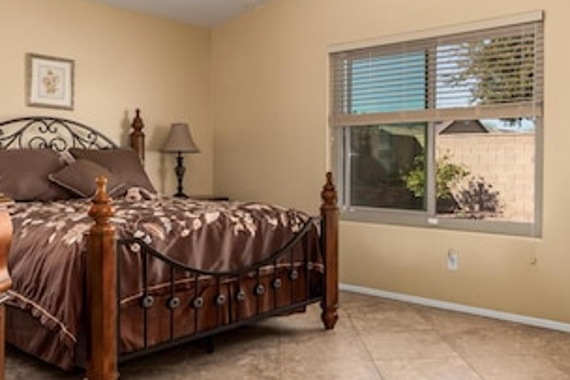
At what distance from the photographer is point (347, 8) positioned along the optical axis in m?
4.23

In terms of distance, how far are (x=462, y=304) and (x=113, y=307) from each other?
2.45 metres

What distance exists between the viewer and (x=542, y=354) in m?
2.91

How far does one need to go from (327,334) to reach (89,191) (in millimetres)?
1918

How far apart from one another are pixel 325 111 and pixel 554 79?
1.79 m

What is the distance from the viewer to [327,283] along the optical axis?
3.35 metres

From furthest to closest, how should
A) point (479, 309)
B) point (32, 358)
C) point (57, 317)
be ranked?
point (479, 309) > point (32, 358) > point (57, 317)

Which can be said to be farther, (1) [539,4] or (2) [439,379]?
(1) [539,4]

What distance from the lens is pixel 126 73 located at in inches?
187

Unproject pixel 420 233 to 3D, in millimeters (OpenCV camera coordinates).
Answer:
(1028, 318, 3938)

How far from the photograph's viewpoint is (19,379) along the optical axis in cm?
274

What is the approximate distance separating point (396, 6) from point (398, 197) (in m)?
1.48

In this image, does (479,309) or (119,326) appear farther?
(479,309)

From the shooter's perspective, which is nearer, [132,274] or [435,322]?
[132,274]

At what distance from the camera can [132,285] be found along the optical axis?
250cm

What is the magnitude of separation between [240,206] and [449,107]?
1.68m

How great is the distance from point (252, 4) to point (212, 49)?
728 mm

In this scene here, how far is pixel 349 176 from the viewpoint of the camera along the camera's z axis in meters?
4.45

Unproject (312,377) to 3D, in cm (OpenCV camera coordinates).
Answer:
(14, 93, 268)

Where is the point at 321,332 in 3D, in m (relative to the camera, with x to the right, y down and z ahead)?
(0.24, 0.89, 3.38)

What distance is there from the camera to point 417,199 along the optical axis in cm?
406

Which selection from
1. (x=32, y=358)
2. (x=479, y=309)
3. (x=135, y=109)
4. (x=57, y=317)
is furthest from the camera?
(x=135, y=109)

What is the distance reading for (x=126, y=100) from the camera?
4.77 metres
